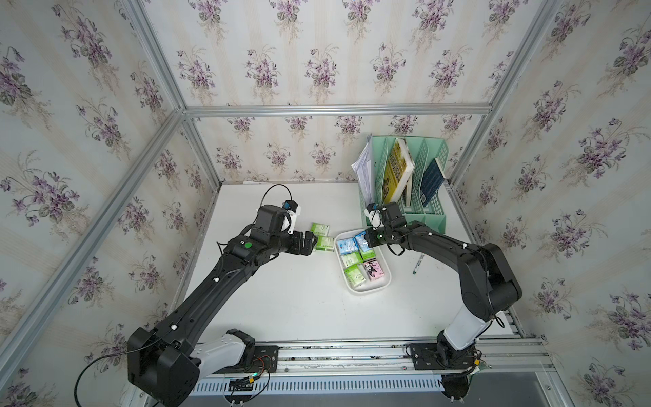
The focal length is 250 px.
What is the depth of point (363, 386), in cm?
71.1
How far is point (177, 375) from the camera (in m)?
0.38
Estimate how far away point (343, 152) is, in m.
1.15
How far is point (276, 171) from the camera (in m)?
1.23
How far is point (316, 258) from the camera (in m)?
0.97
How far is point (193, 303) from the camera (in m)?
0.44
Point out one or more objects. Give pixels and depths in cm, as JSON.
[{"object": "green tissue pack", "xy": [370, 254], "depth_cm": 94.3}, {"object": "green tissue pack", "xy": [351, 258], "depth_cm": 93.2}, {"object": "pink tissue pack", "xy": [373, 269], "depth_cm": 90.5}, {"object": "green tissue pack top", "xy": [317, 229], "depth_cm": 102.5}, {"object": "white plastic storage box", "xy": [365, 267], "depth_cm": 92.0}, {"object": "yellow book", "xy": [400, 165], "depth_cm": 95.2}]
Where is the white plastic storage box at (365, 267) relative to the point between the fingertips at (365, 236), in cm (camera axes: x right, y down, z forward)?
-0.6, 11.1, -2.8
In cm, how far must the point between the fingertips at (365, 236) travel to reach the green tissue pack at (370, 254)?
6.9
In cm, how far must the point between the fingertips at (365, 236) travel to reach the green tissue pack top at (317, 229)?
20.1
